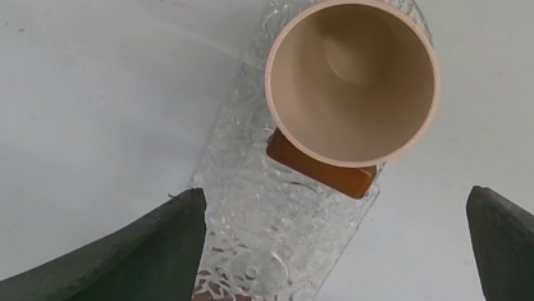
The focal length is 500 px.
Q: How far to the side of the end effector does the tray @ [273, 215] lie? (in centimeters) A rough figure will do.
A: left: 5 cm
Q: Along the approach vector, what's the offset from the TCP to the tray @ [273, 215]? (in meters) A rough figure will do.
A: 0.10 m
